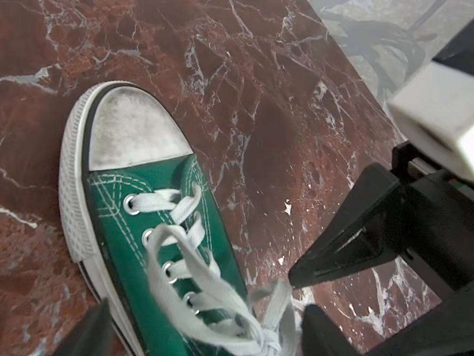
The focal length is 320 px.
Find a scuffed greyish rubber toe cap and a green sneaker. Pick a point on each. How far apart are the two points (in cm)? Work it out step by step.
Scuffed greyish rubber toe cap: at (136, 135), depth ≈ 17.4 cm
Green sneaker: at (142, 223), depth ≈ 15.5 cm
Difference in the image plane ≈ 4.1 cm
Depth difference = 17.4 − 15.5 = 1.9 cm
Distance = √(difference in the image plane² + depth difference²) = √(4.1² + 1.9²) = 4.5 cm
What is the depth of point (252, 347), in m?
0.13
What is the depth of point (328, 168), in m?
0.37
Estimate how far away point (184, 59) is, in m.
0.30
